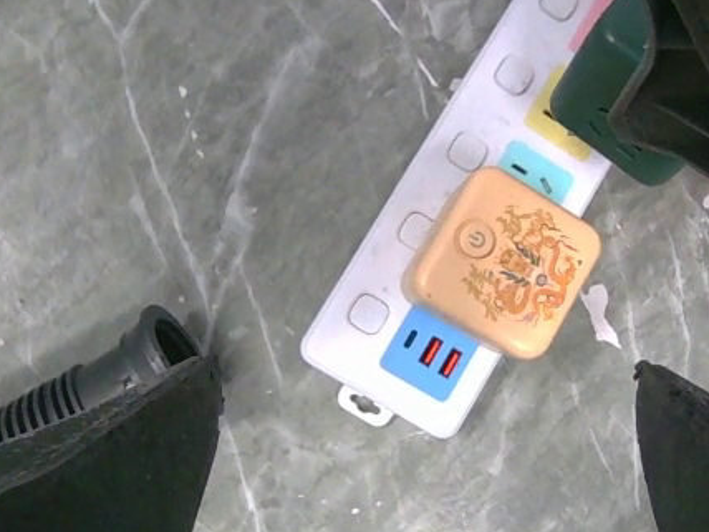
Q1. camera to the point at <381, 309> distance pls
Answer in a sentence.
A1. Its depth is about 310 millimeters.

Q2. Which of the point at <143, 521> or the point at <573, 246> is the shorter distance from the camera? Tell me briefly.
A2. the point at <143, 521>

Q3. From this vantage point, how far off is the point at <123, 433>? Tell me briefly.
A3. Approximately 109 millimeters.

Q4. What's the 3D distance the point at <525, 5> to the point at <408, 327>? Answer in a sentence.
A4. The distance is about 156 millimeters.

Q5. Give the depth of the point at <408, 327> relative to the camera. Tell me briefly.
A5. Estimated at 309 millimeters.

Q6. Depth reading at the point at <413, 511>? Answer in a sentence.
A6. The point at <413, 511> sits about 334 millimeters away.

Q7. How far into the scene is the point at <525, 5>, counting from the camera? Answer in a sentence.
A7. I'd estimate 323 millimeters.

